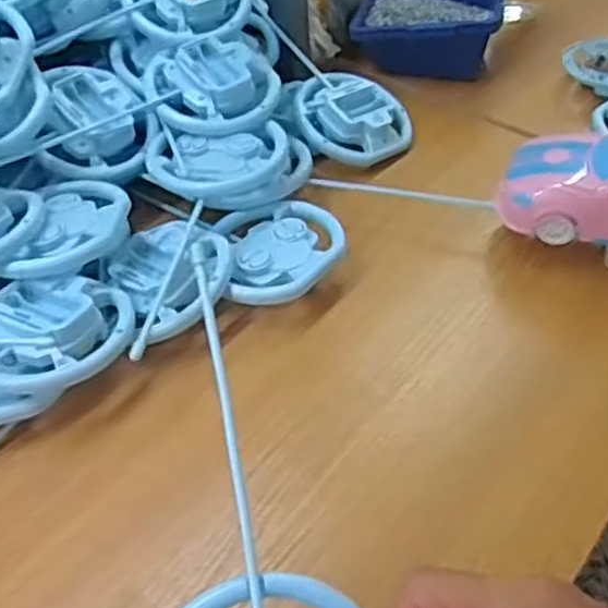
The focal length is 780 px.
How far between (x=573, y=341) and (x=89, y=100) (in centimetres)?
39.9

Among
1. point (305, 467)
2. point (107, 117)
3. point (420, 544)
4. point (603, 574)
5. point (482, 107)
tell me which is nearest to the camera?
point (420, 544)

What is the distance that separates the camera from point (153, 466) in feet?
1.567

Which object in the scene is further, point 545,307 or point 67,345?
point 545,307

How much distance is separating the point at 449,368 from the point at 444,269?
9.2 cm

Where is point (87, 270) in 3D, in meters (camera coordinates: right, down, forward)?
(-0.149, -0.023, 0.551)

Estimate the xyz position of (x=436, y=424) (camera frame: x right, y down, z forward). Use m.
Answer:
(0.083, 0.075, 0.478)

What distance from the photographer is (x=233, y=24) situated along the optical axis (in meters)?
0.640

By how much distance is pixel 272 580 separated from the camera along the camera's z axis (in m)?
0.325

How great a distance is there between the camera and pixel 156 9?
628mm

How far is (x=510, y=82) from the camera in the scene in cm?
73.5

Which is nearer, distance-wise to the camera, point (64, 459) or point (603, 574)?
point (64, 459)

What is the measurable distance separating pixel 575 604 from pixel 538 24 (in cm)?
66.6

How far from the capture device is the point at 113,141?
599mm

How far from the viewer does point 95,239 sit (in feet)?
1.732

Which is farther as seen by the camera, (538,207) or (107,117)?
(107,117)

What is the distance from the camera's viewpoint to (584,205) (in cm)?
51.2

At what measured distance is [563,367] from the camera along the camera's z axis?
19.93 inches

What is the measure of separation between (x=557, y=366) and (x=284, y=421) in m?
0.184

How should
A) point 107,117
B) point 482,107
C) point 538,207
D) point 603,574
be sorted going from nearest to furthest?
point 538,207
point 107,117
point 482,107
point 603,574

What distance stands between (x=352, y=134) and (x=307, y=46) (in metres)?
0.124

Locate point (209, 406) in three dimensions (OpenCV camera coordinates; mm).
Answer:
(-59, 65, 497)

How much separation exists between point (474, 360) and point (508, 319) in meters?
0.044
